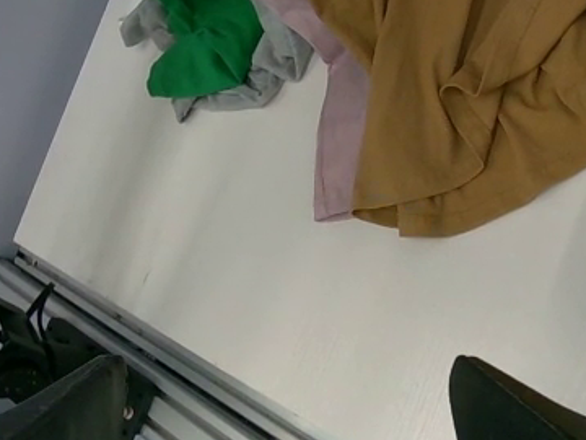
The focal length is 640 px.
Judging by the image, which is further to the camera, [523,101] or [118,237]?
[118,237]

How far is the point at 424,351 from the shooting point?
0.47 metres

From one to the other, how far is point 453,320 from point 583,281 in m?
0.09

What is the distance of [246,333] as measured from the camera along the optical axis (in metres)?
0.58

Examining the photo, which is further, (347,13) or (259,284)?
(259,284)

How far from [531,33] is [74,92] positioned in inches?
24.10

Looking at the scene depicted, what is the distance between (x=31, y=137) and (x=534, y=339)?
727 mm

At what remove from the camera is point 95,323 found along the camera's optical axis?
0.71 metres

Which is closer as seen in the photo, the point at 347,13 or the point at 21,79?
the point at 347,13

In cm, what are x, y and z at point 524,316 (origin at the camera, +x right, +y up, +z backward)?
(16.0, -6.7, -43.5)

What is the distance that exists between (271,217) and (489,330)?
23.3cm

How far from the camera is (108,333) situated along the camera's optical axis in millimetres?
694

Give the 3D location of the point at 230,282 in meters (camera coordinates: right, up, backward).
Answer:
(-0.060, -0.060, -0.604)

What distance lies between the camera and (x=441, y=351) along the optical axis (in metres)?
0.46

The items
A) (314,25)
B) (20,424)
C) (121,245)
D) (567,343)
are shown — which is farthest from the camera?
(121,245)

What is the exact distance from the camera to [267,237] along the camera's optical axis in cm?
59.3

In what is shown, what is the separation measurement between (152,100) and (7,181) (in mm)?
275

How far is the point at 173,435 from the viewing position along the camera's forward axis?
0.59 m

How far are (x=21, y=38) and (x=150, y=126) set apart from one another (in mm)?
251

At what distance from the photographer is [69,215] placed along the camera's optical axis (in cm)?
79.5

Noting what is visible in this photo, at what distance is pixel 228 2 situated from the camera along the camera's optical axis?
656mm

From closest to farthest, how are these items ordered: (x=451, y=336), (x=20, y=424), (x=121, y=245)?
(x=20, y=424)
(x=451, y=336)
(x=121, y=245)

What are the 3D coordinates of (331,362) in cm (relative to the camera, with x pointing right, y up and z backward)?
(3.1, -11.7, -51.5)
